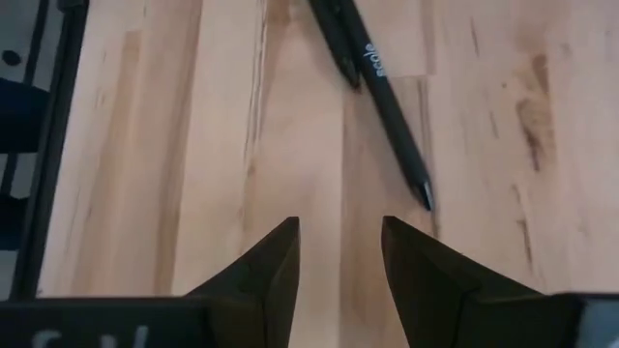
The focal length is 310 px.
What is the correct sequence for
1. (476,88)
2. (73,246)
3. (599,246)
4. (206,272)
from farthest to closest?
(73,246) > (206,272) > (476,88) > (599,246)

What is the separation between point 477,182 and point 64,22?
0.931 ft

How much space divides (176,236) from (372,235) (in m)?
0.104

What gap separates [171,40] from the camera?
0.629 ft

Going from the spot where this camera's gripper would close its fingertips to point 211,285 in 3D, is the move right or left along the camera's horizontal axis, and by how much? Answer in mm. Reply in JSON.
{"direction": "left", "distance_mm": 31}

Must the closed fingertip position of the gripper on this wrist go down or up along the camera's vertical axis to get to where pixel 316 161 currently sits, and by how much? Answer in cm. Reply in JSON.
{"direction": "up", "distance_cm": 2.5}

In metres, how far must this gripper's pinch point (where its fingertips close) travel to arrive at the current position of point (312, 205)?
0.042

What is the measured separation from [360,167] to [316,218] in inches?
1.24

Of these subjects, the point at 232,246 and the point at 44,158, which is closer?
the point at 232,246

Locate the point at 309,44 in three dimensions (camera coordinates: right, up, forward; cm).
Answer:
(-0.2, 6.9, 16.5)

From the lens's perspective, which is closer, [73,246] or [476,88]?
[476,88]

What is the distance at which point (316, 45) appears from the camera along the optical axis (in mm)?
164

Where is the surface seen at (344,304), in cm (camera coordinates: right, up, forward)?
(1.3, -5.7, 13.8)

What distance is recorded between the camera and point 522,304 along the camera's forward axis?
0.145 feet

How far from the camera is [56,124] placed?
0.675 ft

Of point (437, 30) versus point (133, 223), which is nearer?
point (437, 30)

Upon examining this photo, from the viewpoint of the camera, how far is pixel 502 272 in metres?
0.124

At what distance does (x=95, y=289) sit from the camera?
0.175m

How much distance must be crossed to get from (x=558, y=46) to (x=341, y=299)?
14.3 cm

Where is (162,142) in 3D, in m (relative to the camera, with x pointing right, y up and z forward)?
(-0.088, 0.019, 0.180)

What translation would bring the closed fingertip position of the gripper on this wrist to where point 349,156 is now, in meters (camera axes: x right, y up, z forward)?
(0.006, 0.028, 0.040)

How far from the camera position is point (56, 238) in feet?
0.620

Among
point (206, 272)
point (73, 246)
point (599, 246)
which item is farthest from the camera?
point (73, 246)

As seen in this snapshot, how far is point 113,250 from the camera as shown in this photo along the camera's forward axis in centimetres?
17.6

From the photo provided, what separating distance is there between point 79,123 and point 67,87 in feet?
0.102

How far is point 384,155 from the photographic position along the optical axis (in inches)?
5.69
